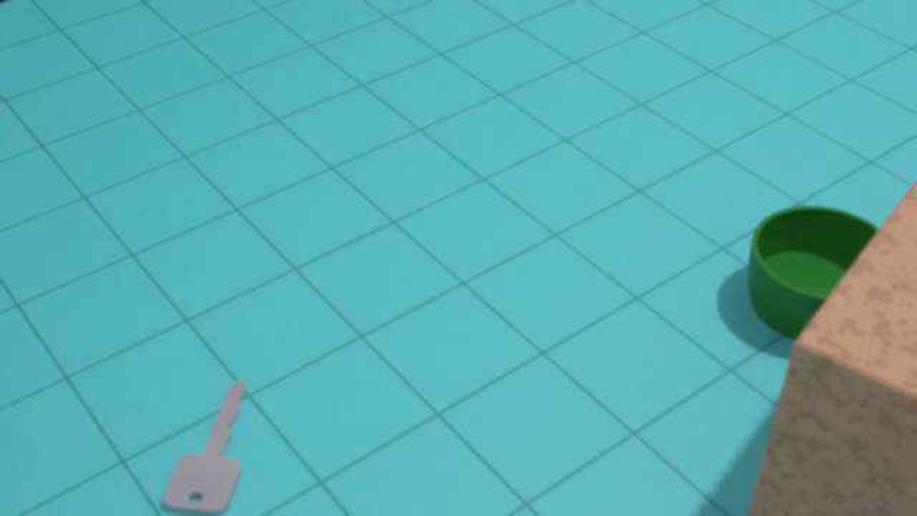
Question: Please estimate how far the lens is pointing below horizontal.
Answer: 41 degrees.

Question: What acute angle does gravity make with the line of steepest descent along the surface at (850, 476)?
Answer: 0 degrees.

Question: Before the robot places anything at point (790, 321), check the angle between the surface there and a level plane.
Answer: 81 degrees.

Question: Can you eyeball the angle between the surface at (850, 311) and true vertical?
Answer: 90 degrees.

